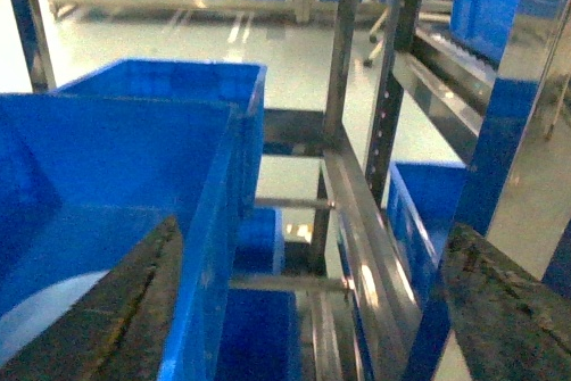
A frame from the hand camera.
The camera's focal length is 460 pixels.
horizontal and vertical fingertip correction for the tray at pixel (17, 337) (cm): left 25, down 31
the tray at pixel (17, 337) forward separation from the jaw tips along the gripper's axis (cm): 19
